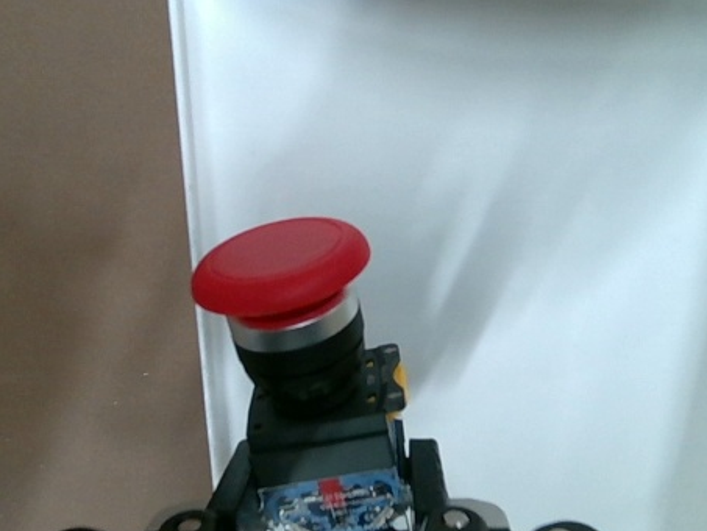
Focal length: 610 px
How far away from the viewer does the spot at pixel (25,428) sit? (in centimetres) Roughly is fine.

35 centimeters.

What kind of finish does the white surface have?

Smooth and slightly shiny, with soft streaks of light and shadow

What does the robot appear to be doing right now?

It seems to be holding a mushroom-style push button in its gripper.

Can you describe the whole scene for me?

A black gripper at the bottom of the view holds a push button with a wide red mushroom head, a silver collar and a black body. Behind it is a plain white surface with soft shadows, and a brown surface runs along the left side.

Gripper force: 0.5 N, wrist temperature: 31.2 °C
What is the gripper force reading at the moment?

0.5 N

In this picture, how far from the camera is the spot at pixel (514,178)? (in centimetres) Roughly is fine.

22 centimeters.

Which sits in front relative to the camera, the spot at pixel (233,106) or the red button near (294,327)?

The red button near (294,327).

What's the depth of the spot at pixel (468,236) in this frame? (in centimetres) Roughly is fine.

23 centimeters.

